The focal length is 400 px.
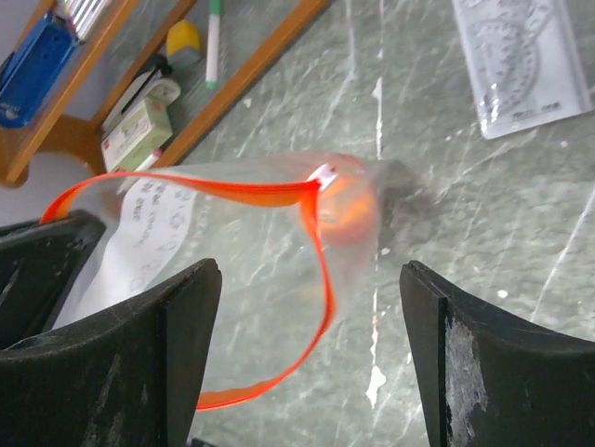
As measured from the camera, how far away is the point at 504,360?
6.1 centimetres

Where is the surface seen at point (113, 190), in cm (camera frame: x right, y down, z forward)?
(-9.1, -1.6, 20.7)

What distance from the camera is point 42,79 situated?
1.555 feet

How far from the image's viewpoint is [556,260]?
30.6 cm

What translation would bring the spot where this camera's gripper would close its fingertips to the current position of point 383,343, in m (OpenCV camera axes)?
(0.080, 0.099, 0.240)

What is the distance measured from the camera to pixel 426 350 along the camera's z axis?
108 millimetres

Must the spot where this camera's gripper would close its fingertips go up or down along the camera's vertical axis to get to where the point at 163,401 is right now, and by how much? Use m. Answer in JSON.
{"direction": "down", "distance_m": 0.025}

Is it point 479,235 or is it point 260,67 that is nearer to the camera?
point 479,235

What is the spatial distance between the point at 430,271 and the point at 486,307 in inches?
1.28

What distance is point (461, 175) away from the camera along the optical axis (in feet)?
1.16

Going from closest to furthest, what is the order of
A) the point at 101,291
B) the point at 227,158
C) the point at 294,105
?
the point at 101,291 < the point at 294,105 < the point at 227,158

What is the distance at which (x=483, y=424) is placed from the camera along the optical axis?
0.07 metres

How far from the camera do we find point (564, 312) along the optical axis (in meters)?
0.30

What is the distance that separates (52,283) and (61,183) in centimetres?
53.5

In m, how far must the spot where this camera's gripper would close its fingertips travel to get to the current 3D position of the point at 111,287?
0.12

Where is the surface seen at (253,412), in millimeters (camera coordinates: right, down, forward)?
(-52, 223, 480)

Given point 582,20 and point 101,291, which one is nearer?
point 101,291

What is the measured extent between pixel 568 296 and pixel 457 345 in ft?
0.93

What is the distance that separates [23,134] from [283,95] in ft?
1.06

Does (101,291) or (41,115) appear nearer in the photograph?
(101,291)

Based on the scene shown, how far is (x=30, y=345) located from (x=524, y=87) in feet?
1.21

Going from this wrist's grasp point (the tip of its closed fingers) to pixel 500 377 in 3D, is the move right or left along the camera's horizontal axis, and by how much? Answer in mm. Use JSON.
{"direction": "right", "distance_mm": 28}

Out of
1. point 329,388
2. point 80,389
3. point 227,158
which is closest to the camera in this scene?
point 80,389

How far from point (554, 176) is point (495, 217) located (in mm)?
56

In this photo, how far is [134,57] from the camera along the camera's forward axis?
2.141 ft

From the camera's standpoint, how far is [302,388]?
17.38 inches

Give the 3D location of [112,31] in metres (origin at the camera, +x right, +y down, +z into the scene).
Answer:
(-0.182, -0.189, 0.406)
